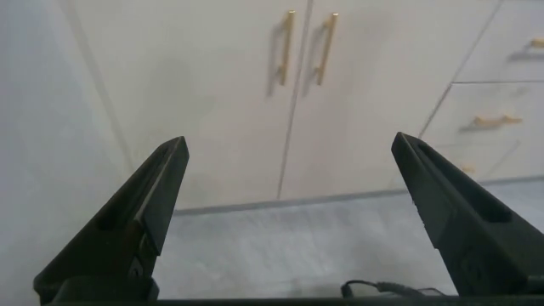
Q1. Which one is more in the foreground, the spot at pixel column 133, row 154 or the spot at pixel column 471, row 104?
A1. the spot at pixel column 133, row 154

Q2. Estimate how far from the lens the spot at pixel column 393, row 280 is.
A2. roughly 34.0 inches

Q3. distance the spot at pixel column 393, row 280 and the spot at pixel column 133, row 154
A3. roughly 33.1 inches

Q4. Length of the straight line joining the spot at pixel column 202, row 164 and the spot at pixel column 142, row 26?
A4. roughly 13.8 inches

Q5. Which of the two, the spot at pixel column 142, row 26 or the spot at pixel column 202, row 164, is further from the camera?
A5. the spot at pixel column 202, row 164

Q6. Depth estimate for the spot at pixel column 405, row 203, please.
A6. roughly 42.5 inches

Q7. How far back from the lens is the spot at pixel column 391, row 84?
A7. roughly 25.3 inches

